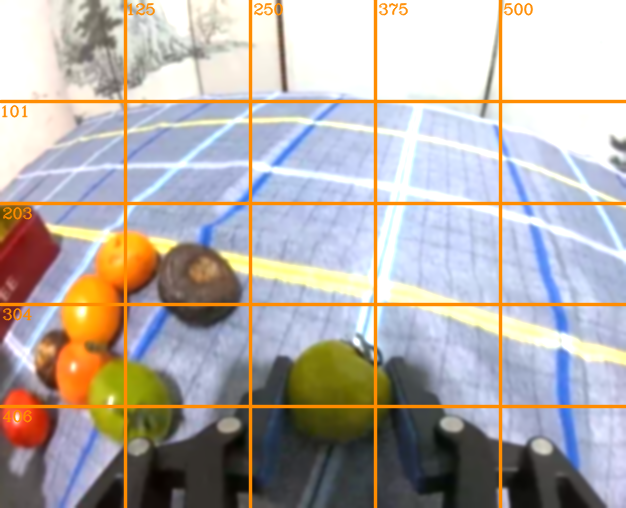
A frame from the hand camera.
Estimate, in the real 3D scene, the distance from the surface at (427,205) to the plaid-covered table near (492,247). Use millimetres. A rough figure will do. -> about 54 millimeters
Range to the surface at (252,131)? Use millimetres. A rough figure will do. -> about 311 millimeters
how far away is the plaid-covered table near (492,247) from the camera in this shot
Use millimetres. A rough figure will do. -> about 169 millimeters
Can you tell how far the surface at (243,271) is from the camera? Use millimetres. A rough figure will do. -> about 165 millimeters
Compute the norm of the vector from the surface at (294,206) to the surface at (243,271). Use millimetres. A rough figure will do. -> about 62 millimeters
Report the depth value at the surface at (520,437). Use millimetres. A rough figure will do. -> about 89 millimeters
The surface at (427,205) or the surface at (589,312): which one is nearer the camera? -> the surface at (589,312)
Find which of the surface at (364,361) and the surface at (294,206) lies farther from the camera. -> the surface at (294,206)
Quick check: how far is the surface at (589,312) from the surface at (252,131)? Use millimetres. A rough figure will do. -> about 336 millimeters
